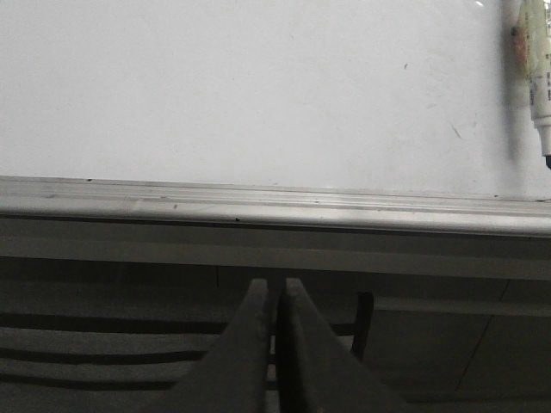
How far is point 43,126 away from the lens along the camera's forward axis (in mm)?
235

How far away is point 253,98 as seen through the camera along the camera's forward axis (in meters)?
0.23

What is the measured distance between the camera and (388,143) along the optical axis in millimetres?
232

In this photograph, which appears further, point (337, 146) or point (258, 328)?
point (337, 146)

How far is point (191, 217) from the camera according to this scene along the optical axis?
22.9 cm

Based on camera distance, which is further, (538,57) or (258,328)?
(538,57)

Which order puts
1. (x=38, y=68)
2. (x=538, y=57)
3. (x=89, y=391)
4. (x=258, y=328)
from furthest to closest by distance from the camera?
(x=89, y=391) → (x=38, y=68) → (x=538, y=57) → (x=258, y=328)

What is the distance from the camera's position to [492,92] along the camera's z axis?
230 mm

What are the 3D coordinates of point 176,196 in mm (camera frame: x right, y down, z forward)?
(-54, 4, 233)

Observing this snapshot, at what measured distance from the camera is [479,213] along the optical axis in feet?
0.75

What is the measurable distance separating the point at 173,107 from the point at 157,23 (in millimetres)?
47

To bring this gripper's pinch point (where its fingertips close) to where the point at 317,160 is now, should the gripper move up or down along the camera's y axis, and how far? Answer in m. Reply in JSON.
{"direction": "up", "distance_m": 0.049}

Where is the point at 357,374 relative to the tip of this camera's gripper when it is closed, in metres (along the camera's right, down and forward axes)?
(0.014, -0.002, -0.045)

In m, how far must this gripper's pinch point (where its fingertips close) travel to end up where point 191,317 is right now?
0.24

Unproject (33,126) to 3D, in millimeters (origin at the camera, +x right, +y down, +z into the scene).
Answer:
(-133, -34, 235)

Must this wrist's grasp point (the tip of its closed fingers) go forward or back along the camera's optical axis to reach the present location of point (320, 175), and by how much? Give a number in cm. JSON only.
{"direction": "forward", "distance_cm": 11.6}

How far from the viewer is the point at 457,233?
228 millimetres

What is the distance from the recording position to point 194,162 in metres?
0.23

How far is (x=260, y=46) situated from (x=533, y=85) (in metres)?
0.14

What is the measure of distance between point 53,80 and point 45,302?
7.23 inches

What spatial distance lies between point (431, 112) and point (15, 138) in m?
0.23

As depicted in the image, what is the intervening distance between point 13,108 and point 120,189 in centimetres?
7.4

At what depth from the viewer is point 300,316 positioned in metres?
0.09

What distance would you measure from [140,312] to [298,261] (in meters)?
0.15

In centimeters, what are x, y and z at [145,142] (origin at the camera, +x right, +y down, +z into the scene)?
(-7.2, -2.6, 23.4)

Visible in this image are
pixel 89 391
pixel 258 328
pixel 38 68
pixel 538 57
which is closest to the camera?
pixel 258 328

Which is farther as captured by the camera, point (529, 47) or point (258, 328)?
point (529, 47)
